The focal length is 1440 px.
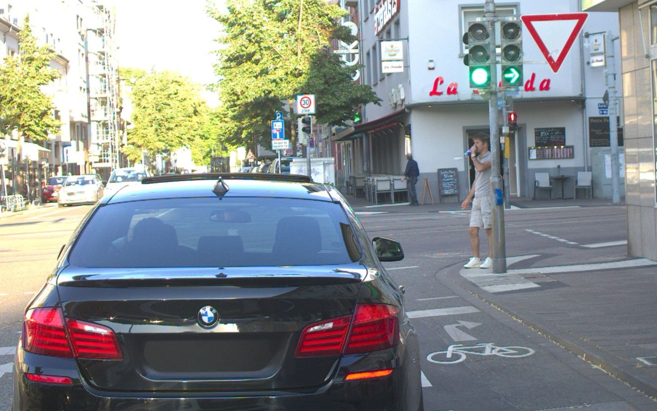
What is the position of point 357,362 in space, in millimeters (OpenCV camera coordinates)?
(118, 630, 5828)

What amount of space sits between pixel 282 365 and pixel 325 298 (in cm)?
33

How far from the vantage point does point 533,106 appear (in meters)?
46.9

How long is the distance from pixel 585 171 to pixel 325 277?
138 feet

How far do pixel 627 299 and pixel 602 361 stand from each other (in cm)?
417

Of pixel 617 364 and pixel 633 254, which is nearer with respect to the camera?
pixel 617 364

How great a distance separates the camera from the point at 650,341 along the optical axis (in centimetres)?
1097

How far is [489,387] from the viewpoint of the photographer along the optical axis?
9689 millimetres

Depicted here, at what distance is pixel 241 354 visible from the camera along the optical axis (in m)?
5.84

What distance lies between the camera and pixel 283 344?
576cm

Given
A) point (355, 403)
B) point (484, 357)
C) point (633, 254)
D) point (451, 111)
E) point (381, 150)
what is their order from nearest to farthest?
point (355, 403) → point (484, 357) → point (633, 254) → point (451, 111) → point (381, 150)

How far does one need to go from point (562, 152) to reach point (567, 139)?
1.50 feet

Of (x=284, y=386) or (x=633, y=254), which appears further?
(x=633, y=254)

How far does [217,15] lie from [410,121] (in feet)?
25.4

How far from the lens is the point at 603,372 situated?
32.6ft

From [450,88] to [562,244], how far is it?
24.2 meters

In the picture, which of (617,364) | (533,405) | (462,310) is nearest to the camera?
(533,405)

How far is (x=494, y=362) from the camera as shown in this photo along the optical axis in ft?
34.9

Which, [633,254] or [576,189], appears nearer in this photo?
[633,254]

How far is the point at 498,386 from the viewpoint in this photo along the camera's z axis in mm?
9654

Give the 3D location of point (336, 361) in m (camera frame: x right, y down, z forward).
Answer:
(0.03, 0.63, 5.84)

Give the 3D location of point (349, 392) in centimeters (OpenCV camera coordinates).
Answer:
(8, 71, 549)

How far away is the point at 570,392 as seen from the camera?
922cm
